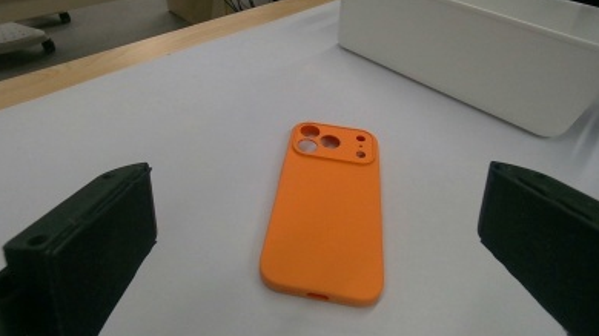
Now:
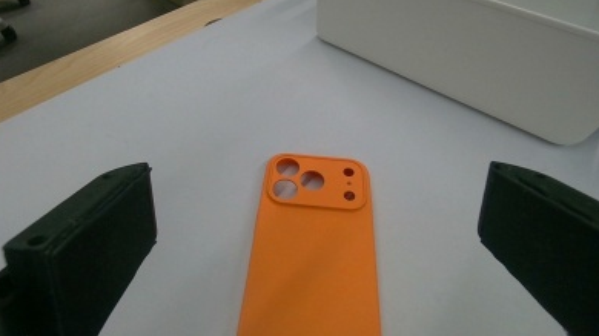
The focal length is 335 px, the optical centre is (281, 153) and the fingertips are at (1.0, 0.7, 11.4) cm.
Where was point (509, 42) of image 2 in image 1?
[501, 44]
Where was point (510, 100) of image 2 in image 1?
[502, 98]
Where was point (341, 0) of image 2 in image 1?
[361, 12]
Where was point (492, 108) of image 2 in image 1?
[487, 106]
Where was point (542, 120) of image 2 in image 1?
[529, 115]
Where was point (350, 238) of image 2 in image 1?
[361, 184]
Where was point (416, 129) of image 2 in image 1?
[421, 117]
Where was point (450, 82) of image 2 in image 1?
[452, 82]
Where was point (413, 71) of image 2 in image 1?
[421, 73]
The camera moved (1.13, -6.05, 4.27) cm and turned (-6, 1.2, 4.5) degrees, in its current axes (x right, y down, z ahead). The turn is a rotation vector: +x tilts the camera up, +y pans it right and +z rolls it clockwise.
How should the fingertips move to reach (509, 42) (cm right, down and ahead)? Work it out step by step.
Match in image 1: (501, 44)
Lens distortion: small
Without the rotation = (501, 44) rotated by (6, -1.2, -4.5) degrees = (490, -12)
Shift in y = -12 - 42 = -54 px
Pixels from centre = -12 - 153 = -165 px
Depth = (focal length × move down - pixels from centre × move ahead) / shift = (335 × (-6.05) - (-165) × 4.27) / (-54) = (-2026.75 - (-704.55)) / (-54) = -1322.2 / (-54) = 24.5 cm
Right of the camera ≈ 16.9 cm
Down from the camera ≈ -8.2 cm
Offset = (right, down, depth) - fingertips = (16.9, -8.2, 24.5) - (1.0, 0.7, 11.4) = (15.9, -8.9, 13.1) cm
Between the fingers? no
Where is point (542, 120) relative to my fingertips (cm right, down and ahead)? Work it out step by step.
Match in image 1: (529, 115)
Lens distortion: small
Without the rotation = (529, 115) rotated by (6, -1.2, -4.5) degrees = (518, 60)
Shift in y = 60 - 120 = -60 px
Pixels from centre = 60 - 153 = -93 px
Depth = (focal length × move down - pixels from centre × move ahead) / shift = (335 × (-6.05) - (-93) × 4.27) / (-60) = (-2026.75 - (-397.11)) / (-60) = -1629.64 / (-60) = 27.2 cm
Right of the camera ≈ 21.5 cm
Down from the camera ≈ -2.7 cm
Offset = (right, down, depth) - fingertips = (21.5, -2.7, 27.2) - (1.0, 0.7, 11.4) = (20.5, -3.4, 15.8) cm
Between the fingers? no
